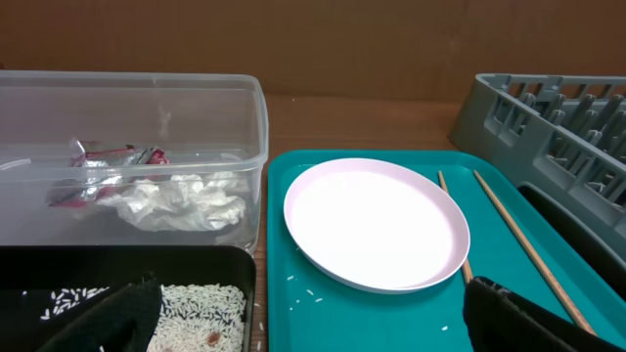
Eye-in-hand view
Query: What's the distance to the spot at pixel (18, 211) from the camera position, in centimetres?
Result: 25.6 centimetres
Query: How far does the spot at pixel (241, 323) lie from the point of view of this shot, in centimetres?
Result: 23.7 centimetres
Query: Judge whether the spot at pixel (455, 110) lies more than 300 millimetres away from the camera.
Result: Yes
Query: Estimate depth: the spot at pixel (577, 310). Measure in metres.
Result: 0.271 metres
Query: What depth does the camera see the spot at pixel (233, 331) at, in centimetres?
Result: 23.1 centimetres
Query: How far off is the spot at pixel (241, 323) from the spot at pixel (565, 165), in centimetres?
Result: 36.6 centimetres
